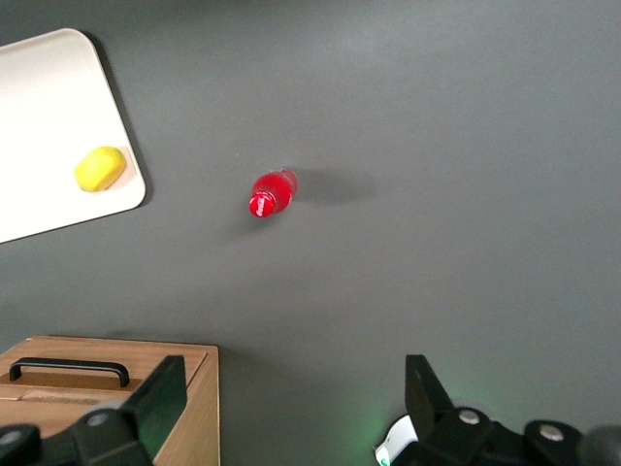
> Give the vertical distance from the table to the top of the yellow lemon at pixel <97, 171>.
3.8 centimeters.
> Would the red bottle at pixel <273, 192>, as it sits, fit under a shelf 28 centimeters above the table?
Yes.
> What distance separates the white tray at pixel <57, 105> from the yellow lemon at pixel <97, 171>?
12.2 centimeters.
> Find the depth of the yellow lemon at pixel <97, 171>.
54.4 centimeters.
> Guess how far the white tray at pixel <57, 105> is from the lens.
55.5 centimeters.
